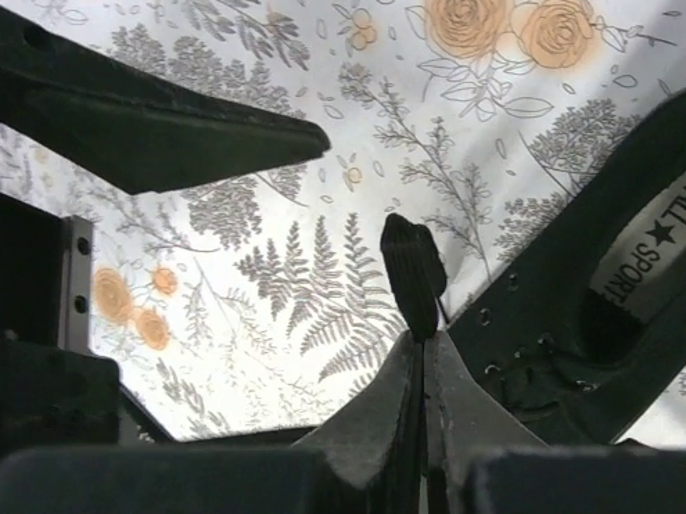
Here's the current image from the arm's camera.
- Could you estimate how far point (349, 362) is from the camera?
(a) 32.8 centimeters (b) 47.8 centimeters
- (a)
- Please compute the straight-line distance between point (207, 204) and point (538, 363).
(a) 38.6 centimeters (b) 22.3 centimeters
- (b)
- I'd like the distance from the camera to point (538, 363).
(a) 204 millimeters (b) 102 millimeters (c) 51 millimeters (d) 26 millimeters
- (a)
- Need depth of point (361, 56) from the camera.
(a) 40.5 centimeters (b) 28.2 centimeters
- (b)
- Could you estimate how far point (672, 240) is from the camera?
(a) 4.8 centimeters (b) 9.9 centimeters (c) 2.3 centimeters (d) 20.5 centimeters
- (d)
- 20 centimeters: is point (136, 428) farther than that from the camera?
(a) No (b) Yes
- (b)
